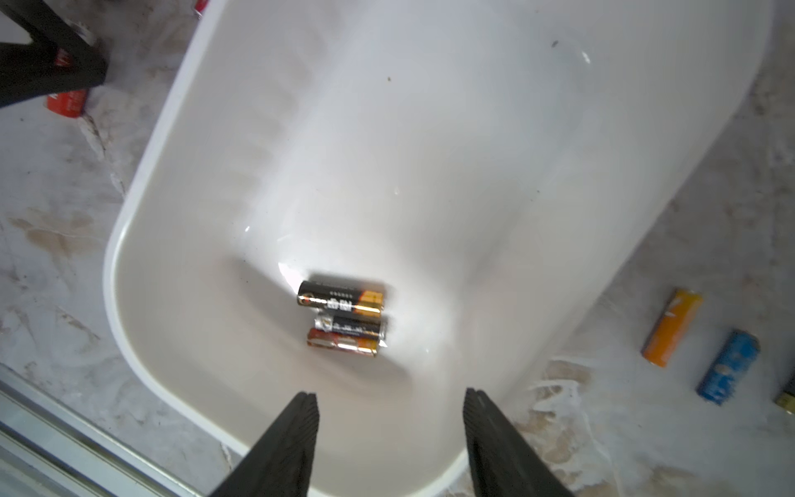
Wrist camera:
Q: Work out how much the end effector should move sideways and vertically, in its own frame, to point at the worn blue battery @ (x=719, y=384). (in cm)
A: 18.5 right / 4.8 down
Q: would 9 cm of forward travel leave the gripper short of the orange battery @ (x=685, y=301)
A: nope
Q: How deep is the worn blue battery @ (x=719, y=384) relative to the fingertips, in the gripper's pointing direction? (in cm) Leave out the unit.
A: 4.8
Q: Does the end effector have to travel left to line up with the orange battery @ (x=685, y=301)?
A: nope
